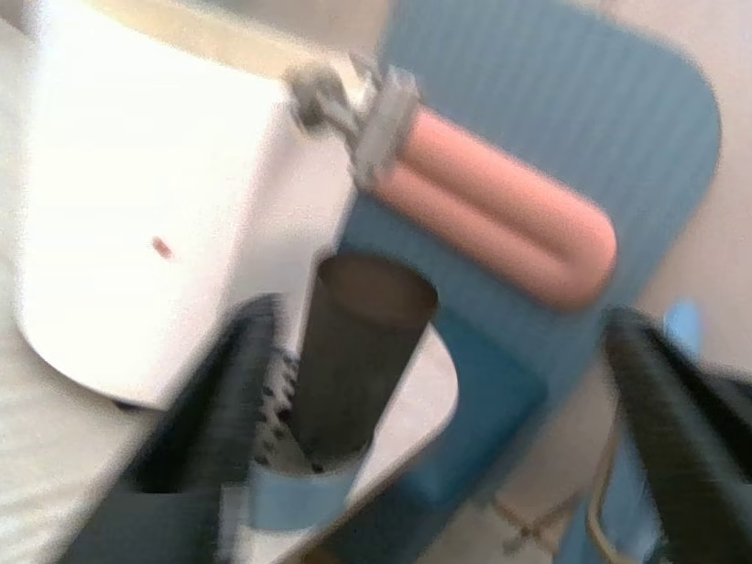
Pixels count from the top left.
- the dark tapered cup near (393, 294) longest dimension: 131 millimeters.
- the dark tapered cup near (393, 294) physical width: 62 millimeters.
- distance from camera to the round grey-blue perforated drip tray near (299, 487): 372 millimeters.
